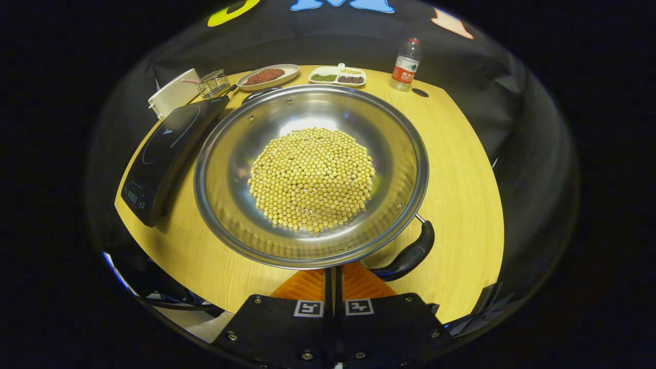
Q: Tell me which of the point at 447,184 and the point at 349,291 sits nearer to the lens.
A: The point at 349,291
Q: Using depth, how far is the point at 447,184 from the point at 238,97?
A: 56 centimeters
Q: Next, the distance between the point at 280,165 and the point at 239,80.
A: 47 centimeters
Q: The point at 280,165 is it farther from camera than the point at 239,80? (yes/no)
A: No
